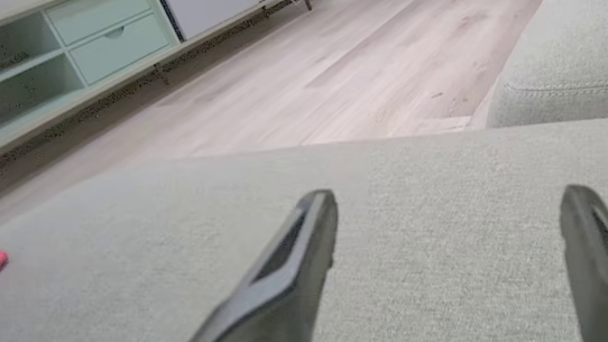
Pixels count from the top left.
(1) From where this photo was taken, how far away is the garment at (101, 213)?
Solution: I can't spot any garment.
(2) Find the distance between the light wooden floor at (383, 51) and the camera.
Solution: About 1.97 m.
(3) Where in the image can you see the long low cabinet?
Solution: (92, 39)
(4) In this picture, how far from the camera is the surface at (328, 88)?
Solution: About 1.81 m.
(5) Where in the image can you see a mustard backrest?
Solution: There isn't a mustard backrest in this view.
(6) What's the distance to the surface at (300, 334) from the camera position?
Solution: About 0.09 m.
